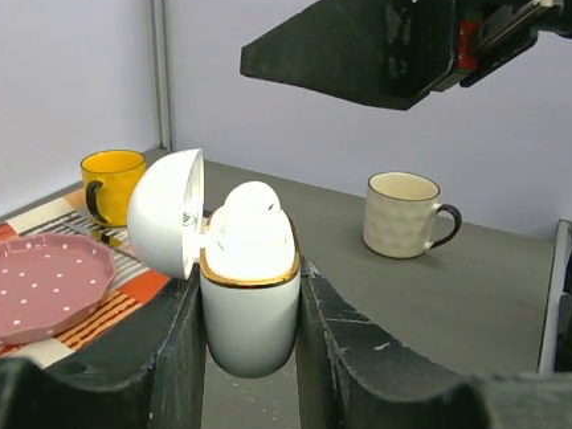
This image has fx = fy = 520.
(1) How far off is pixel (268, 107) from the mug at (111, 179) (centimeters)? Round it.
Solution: 36 cm
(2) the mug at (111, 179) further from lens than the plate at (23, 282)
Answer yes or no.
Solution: yes
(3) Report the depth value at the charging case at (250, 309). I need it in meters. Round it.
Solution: 0.11 m
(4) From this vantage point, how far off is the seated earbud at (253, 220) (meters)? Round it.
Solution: 0.11 m
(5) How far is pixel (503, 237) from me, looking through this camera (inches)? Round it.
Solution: 29 in
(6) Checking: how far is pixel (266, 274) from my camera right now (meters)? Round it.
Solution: 0.11 m
